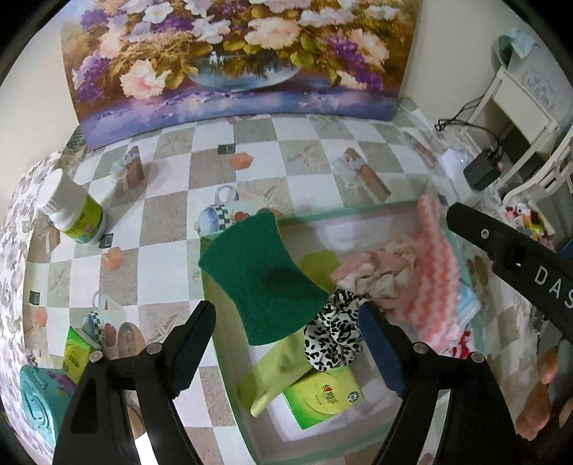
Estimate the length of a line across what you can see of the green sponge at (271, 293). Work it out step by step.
Physical size ~ 9.9 cm
Endpoints: (228, 229), (296, 330)
Size in pixels = sqrt((296 - 228)**2 + (330 - 229)**2) = 122 px
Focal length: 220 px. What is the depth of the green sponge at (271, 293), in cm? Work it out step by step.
Distance = focal length * physical size / size in pixels = 220 * 9.9 / 122 = 17.9 cm
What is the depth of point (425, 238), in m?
0.20
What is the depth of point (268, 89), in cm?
28.8
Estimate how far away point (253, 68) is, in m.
0.25
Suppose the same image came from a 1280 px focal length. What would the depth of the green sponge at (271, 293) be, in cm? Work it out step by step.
Distance = focal length * physical size / size in pixels = 1280 * 9.9 / 122 = 103.9 cm
